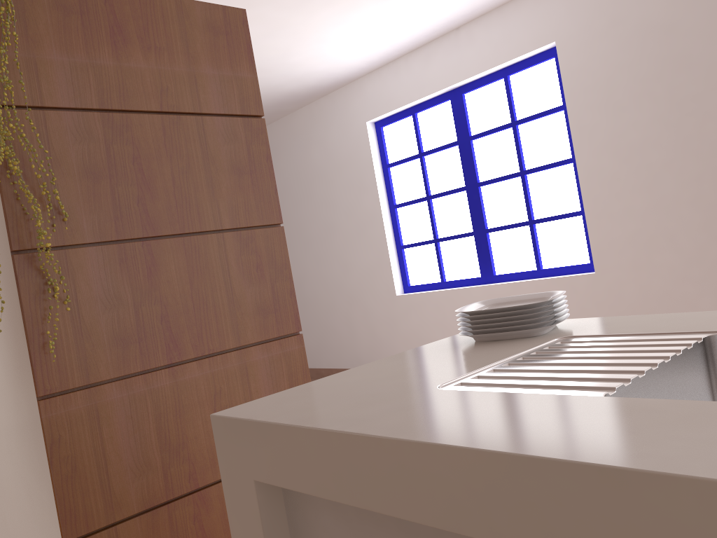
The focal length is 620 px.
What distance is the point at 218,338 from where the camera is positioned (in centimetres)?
205

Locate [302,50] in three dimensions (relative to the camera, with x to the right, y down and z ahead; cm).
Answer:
(-37, -147, 418)

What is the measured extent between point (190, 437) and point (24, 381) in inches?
19.9

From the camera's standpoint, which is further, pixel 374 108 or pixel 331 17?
pixel 374 108

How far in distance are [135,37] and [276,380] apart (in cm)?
122

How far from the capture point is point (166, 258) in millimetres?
1960

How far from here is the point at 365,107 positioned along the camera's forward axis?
5.04 metres

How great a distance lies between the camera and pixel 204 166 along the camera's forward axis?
2086 mm

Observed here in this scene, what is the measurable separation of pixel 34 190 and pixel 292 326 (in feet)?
3.10

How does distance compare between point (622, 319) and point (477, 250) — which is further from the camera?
point (477, 250)

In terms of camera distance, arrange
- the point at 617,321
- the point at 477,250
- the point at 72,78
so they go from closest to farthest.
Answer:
the point at 617,321, the point at 72,78, the point at 477,250

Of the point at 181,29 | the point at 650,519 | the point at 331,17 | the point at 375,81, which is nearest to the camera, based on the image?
the point at 650,519

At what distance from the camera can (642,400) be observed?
71 centimetres

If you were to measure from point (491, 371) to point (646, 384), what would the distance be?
25 cm

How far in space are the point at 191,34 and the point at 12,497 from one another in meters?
1.67

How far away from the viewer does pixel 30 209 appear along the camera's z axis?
1711 millimetres

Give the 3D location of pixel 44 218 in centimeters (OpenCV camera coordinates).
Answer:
(-88, -14, 173)

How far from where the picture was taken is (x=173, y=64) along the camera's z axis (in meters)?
2.05

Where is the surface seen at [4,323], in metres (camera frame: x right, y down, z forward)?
(-1.05, 0.16, 1.84)

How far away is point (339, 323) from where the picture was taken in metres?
5.64

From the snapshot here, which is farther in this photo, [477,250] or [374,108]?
[374,108]

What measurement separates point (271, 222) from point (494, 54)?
254cm

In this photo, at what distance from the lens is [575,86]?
3725 millimetres
